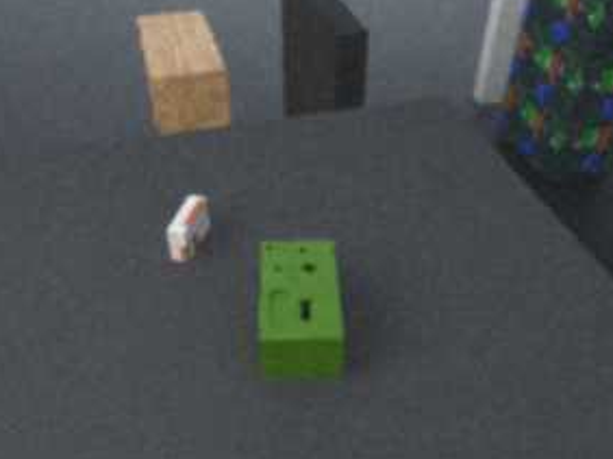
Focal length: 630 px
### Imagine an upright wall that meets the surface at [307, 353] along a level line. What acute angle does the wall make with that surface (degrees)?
0

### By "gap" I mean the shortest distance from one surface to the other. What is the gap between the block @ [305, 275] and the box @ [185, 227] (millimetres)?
112

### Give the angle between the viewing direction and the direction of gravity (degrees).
52

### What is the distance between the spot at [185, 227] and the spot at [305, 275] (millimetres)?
197

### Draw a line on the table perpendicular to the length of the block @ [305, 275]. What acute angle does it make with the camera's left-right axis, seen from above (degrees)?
2

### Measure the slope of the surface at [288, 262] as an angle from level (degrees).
1

